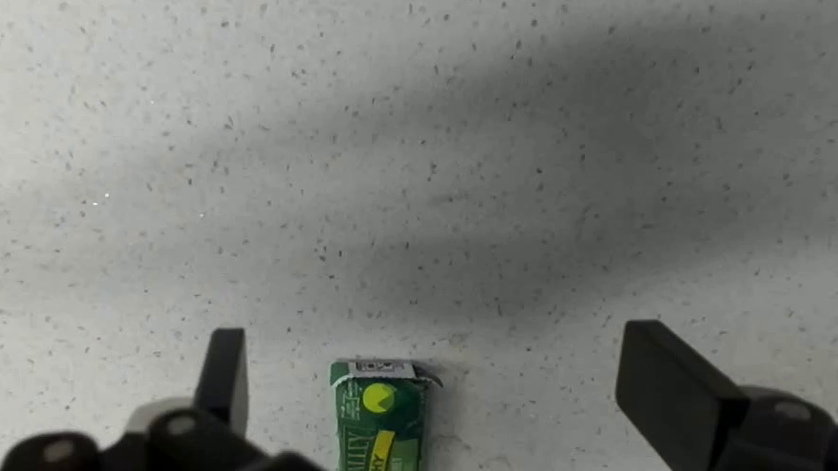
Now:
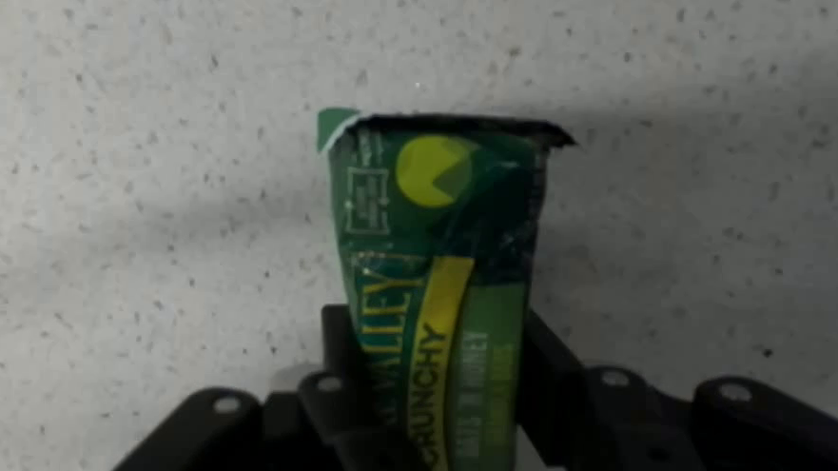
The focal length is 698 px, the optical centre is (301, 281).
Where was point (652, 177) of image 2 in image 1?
[509, 433]
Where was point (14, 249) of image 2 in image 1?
hidden
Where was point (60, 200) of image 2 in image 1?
hidden
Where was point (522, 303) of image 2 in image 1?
moved
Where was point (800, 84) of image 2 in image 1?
[577, 395]
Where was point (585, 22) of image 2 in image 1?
[472, 369]
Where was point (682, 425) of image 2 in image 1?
on the gripper
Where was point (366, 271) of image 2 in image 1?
moved
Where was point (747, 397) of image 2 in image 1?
on the gripper
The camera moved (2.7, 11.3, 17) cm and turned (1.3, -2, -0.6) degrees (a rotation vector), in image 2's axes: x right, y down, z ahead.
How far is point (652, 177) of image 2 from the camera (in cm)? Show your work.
Match in image 1: (509, 433)
Lens distortion: small
With the camera's turn undone = (509, 433) rotated by (-1.3, 2, 0.6) degrees = (535, 454)
Disparity in y = 454 - 177 = 277 px
Pixels from centre = 454 - 281 = 173 px
Depth = (focal length * move down - pixels from centre * move ahead) / disparity = (698 * 11.3 - 173 * 17) / 277 = (7887.4 - 2941) / 277 = 4946.4 / 277 = 17.9 cm
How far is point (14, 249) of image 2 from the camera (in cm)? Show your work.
Match in image 1: hidden, so can't triangulate
Depth by eye ≈ 19.7 cm
